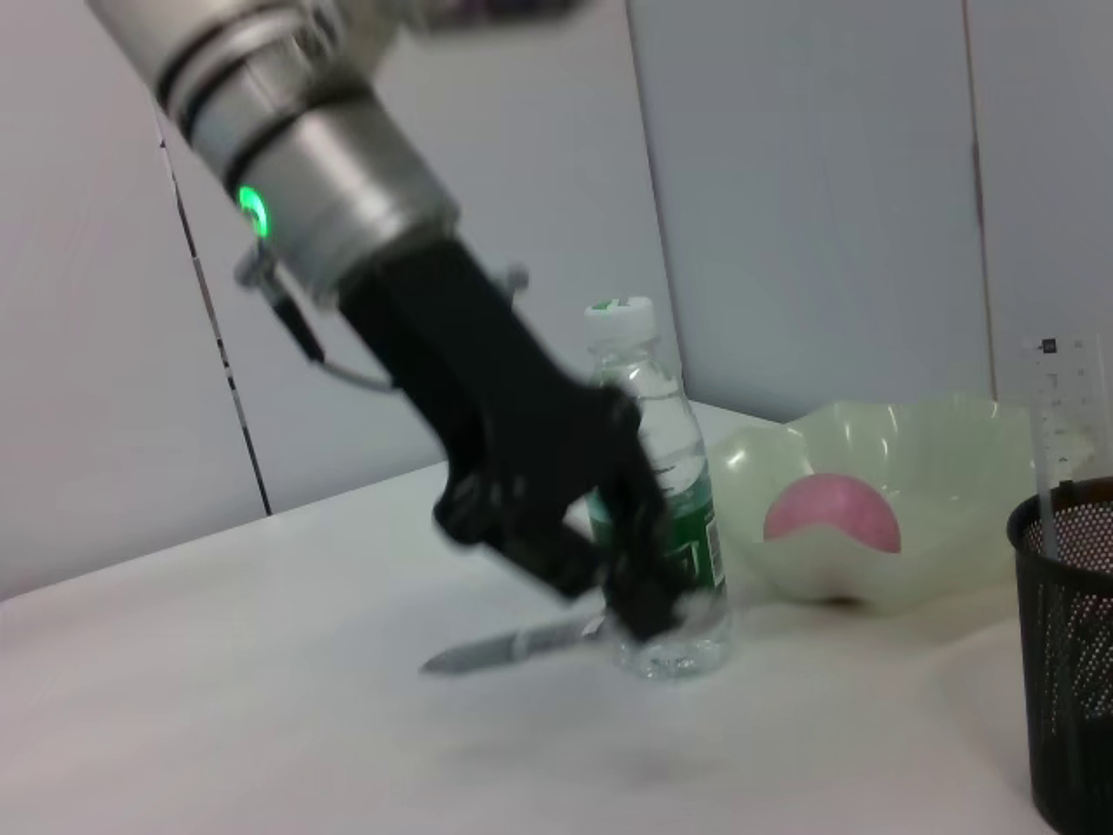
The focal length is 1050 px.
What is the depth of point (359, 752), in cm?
48.9
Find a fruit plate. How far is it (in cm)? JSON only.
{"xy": [939, 453], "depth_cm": 63.1}
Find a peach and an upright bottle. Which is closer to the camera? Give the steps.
Peach: pixel (833, 519), depth ≈ 51.9 cm
Upright bottle: pixel (659, 505), depth ≈ 38.2 cm
Depths: 38.2 < 51.9
Answer: upright bottle
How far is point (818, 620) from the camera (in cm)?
53.0
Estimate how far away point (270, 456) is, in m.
0.88
